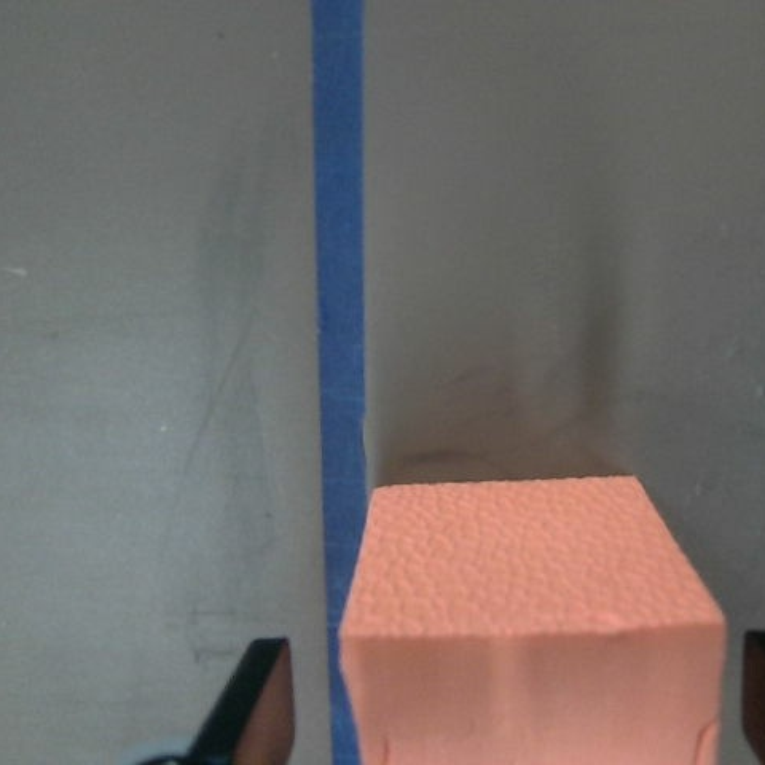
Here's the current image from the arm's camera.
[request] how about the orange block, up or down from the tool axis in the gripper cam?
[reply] up
